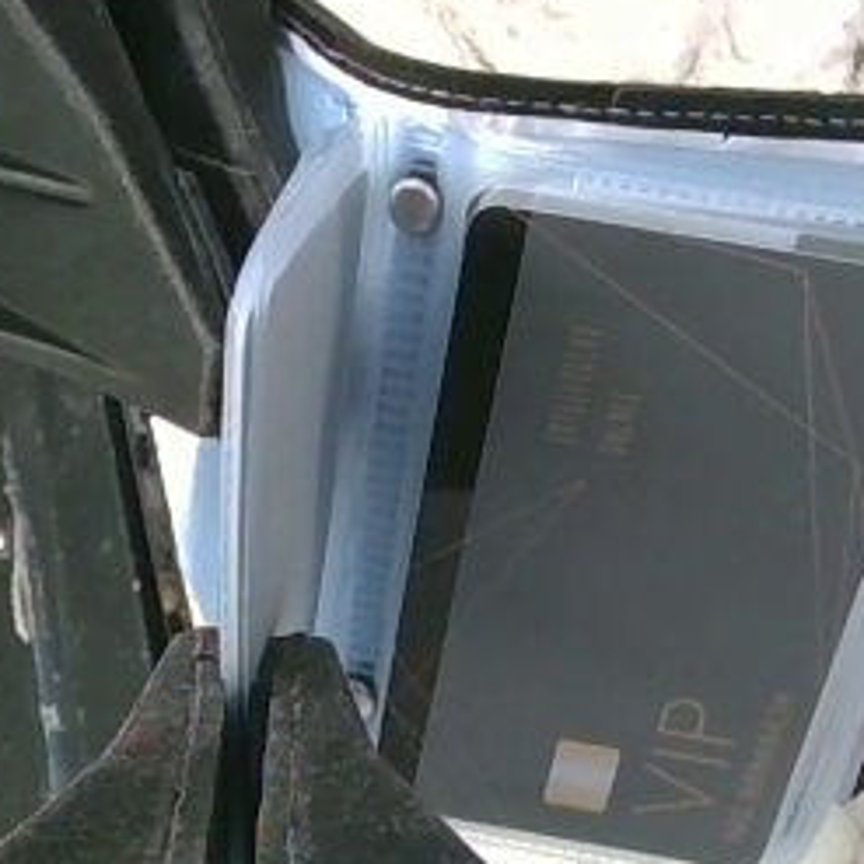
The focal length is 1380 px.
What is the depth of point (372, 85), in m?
0.159
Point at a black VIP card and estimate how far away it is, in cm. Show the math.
Position in the image: (673, 418)
Opposite edges: (426, 492), (863, 569)
Apparent size = sqrt((863 - 426)^2 + (569 - 492)^2) = 444 px
True size: about 5.4 cm
Distance = focal length * true size / apparent size = 1380 * 5.4 / 444 = 16.8 cm
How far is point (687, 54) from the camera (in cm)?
29.5
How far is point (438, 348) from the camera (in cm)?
16.1
